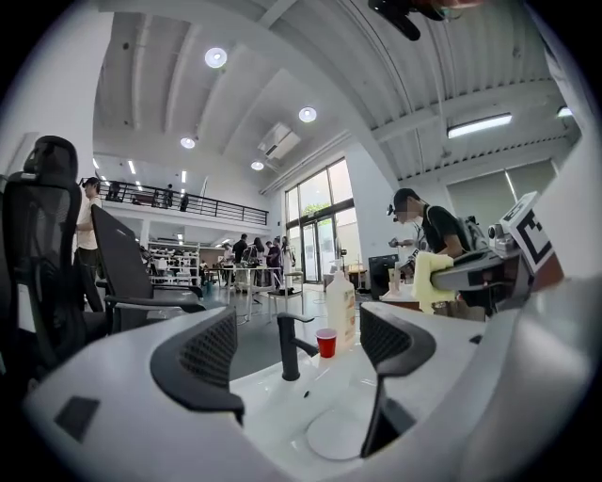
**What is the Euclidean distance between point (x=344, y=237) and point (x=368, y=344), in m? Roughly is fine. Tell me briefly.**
The distance of point (x=344, y=237) from point (x=368, y=344) is about 4.7 m.

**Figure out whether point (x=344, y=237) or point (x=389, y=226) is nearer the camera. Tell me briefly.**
Comparing how far point (x=389, y=226) and point (x=344, y=237) are from the camera, the nearer is point (x=389, y=226).

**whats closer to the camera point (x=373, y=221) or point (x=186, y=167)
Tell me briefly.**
From the camera's viewpoint, the closer of point (x=373, y=221) and point (x=186, y=167) is point (x=373, y=221).

